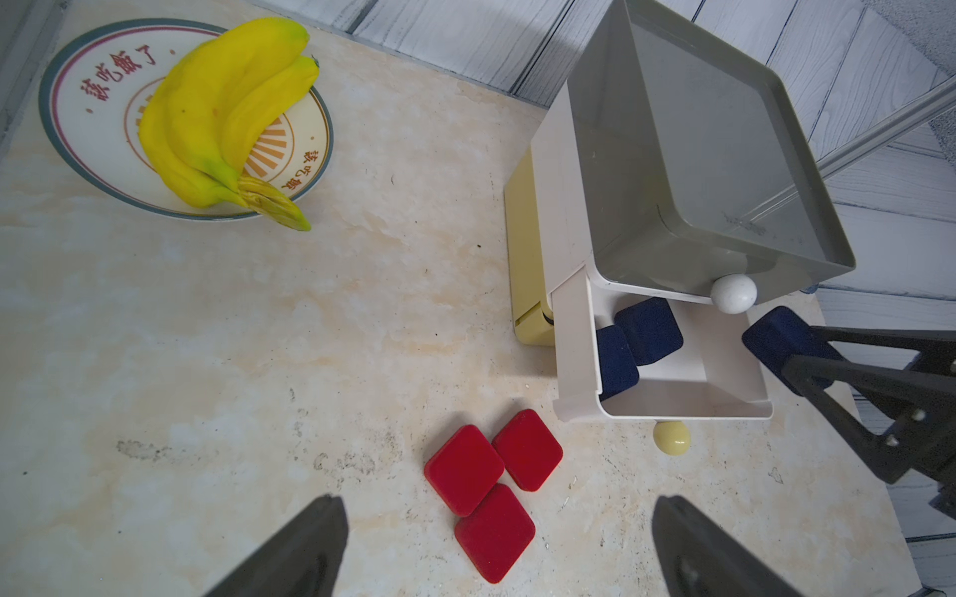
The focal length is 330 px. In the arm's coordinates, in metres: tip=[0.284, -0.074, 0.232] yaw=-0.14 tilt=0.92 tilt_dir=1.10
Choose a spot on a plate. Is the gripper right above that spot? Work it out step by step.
Plate: at (104, 75)
Where the gripper would land: (388, 475)
Gap right in the image ≈ -0.263 m
Gap up in the image ≈ 0.292 m
Image right, in the arm's axes = (cos(yaw), sin(yaw)) = (cos(-0.14), sin(-0.14)) = (0.990, -0.140)
Image up, in the arm's axes = (-sin(yaw), cos(yaw)) = (0.140, 0.990)
Move = gap right · image right + gap up · image up = -0.263 · (0.990, -0.140) + 0.292 · (0.140, 0.990) = (-0.219, 0.326) m
Goal = tip + move = (0.284, -0.074) + (-0.219, 0.326) = (0.065, 0.252) m
Distance to move = √((-0.219)² + 0.326²) = 0.393 m
Lined up (within 0.02 m)? 0.393 ≥ 0.02, so no
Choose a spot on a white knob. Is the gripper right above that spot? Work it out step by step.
White knob: at (735, 289)
Where the gripper would land: (388, 475)
Gap right in the image ≈ 0.208 m
Gap up in the image ≈ 0.117 m
Image right, in the arm's axes = (cos(yaw), sin(yaw)) = (cos(-0.14), sin(-0.14)) = (0.990, -0.140)
Image up, in the arm's axes = (-sin(yaw), cos(yaw)) = (0.140, 0.990)
Move = gap right · image right + gap up · image up = 0.208 · (0.990, -0.140) + 0.117 · (0.140, 0.990) = (0.222, 0.087) m
Goal = tip + move = (0.284, -0.074) + (0.222, 0.087) = (0.506, 0.013) m
Distance to move = √(0.222² + 0.087²) = 0.238 m
Lined up (within 0.02 m)? 0.238 ≥ 0.02, so no
